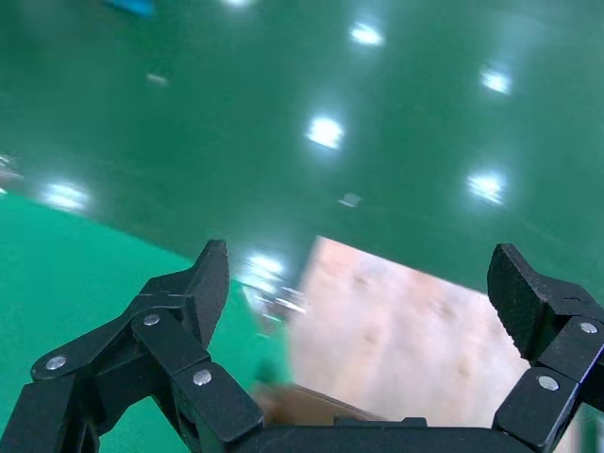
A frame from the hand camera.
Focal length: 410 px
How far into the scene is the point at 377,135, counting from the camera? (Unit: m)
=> 0.740 m
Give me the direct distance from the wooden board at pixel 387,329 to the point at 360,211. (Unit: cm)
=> 19.6 cm
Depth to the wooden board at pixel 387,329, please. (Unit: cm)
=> 57.4 cm
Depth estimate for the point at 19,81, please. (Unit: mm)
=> 769 mm
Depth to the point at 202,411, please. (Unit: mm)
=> 76 mm
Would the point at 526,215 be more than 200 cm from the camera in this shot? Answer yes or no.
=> No
